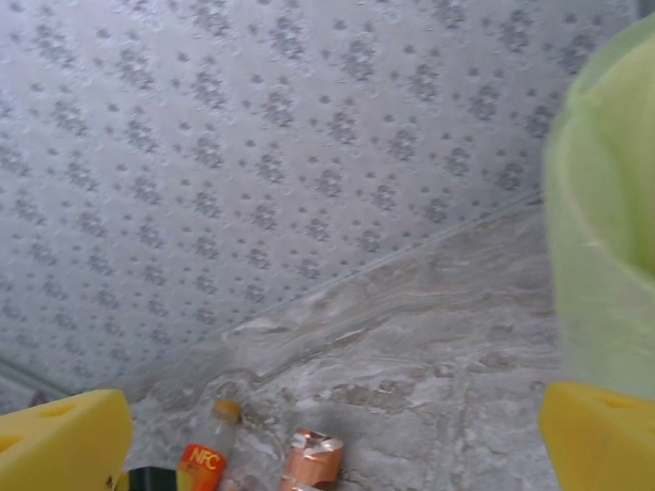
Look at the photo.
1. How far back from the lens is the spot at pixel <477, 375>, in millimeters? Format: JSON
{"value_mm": 478}
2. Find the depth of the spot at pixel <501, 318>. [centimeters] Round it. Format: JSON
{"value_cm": 51}
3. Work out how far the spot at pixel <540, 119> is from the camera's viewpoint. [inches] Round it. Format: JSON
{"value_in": 22}
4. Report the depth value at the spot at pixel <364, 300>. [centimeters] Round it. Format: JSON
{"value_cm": 65}
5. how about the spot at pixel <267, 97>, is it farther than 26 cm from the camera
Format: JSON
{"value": true}
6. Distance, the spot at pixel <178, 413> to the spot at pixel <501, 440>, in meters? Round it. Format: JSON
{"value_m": 0.52}
